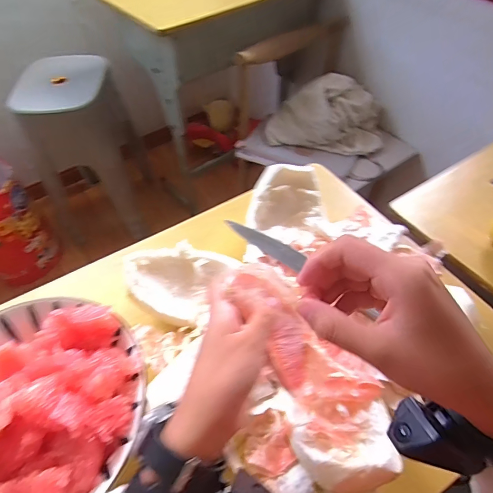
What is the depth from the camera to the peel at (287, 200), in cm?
44.3
